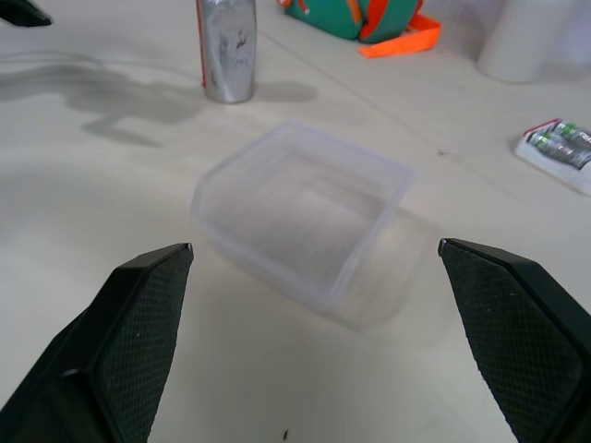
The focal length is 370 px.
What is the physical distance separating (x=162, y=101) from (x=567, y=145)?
382 mm

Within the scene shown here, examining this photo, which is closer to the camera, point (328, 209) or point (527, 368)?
point (527, 368)

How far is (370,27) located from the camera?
50.1 cm

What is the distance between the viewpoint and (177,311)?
0.091 metres

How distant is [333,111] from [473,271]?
1.023 feet

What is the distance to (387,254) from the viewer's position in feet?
0.794

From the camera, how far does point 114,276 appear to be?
2.89 inches

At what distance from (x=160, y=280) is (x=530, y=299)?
7.4 centimetres

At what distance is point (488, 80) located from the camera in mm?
469

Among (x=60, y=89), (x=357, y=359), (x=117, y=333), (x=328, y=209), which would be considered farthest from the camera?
(x=60, y=89)

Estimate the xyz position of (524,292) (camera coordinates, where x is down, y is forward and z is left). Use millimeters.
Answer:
(14, 68, -45)

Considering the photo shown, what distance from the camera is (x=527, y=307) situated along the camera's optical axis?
0.067 meters

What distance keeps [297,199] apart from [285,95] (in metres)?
0.165

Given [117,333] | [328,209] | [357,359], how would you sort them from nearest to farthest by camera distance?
[117,333] → [357,359] → [328,209]

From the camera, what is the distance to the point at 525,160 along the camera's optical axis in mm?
333

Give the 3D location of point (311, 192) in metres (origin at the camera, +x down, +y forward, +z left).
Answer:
(-0.021, 0.282, -0.017)

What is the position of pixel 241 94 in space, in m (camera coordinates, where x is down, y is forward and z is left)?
(-0.125, 0.363, 0.048)

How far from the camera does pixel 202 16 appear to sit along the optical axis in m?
0.315

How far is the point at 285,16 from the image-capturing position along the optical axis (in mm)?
585

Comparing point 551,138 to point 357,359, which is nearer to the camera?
point 357,359

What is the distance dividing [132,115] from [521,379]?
1.155 feet

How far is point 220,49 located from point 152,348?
0.315 m

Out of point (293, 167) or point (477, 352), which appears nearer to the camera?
point (477, 352)
